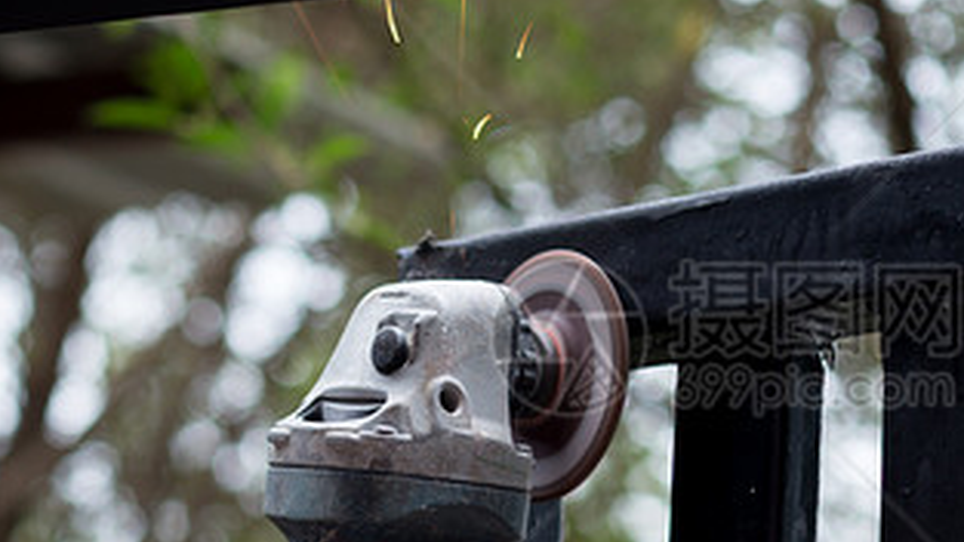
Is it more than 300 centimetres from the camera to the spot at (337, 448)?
No
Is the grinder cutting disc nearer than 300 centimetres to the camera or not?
Yes
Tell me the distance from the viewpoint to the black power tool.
107.8 centimetres
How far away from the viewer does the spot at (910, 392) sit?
109.4 centimetres
